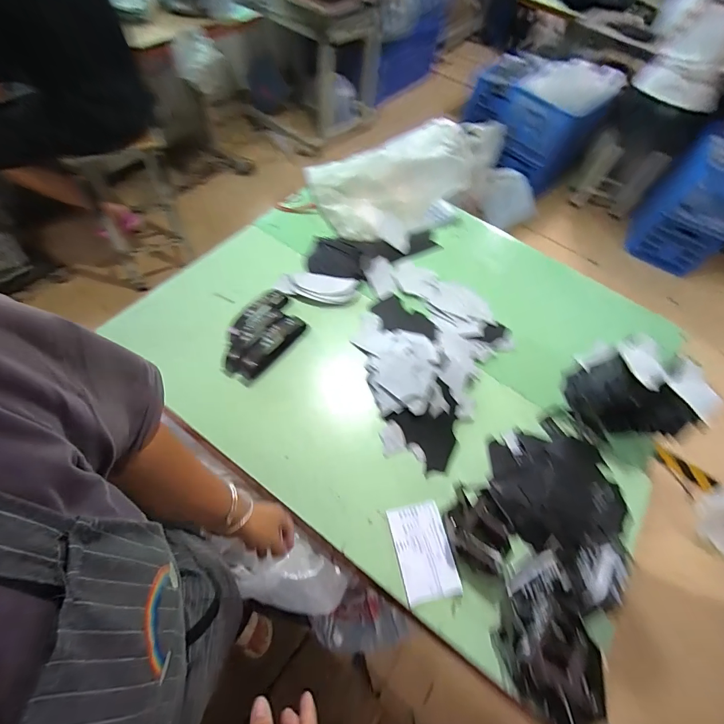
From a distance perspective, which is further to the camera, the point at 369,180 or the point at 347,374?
the point at 369,180

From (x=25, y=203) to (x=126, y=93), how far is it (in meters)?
0.568

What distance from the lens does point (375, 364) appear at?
0.868 meters

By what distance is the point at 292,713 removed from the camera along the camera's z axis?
415 mm

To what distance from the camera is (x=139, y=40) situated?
49.12 inches

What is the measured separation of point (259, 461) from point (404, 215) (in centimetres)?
81.6

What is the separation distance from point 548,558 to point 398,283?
0.714m

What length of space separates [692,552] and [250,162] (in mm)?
2870

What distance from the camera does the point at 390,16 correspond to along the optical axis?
2.105m

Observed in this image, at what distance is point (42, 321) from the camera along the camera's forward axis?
21.9cm

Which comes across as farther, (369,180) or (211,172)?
(211,172)

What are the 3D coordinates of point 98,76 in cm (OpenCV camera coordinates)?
(-73.8, -80.0, 104.8)

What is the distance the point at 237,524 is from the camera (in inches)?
19.31

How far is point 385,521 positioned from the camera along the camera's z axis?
2.354ft

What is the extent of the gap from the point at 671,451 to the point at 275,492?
180.9 centimetres

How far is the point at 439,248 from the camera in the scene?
3.789ft

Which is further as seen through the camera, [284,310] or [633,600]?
[633,600]

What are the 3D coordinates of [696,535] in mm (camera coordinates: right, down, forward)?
(1358, 704, 1519)

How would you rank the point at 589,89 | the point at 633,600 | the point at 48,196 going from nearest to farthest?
the point at 48,196 → the point at 633,600 → the point at 589,89

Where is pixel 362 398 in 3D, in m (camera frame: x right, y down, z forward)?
(0.001, 0.083, 0.836)

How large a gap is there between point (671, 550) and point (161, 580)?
202.1 cm

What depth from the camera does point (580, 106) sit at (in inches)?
78.78

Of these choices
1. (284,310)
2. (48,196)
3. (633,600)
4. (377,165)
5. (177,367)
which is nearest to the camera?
(177,367)
